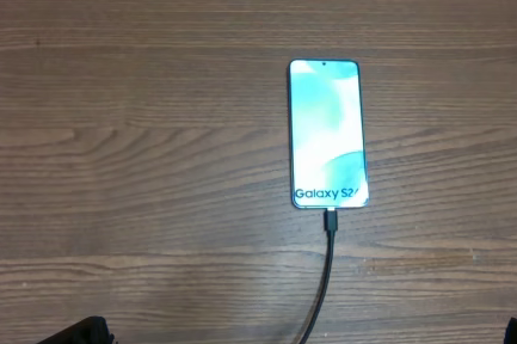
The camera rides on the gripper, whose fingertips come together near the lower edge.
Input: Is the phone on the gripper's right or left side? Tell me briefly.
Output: Should be right.
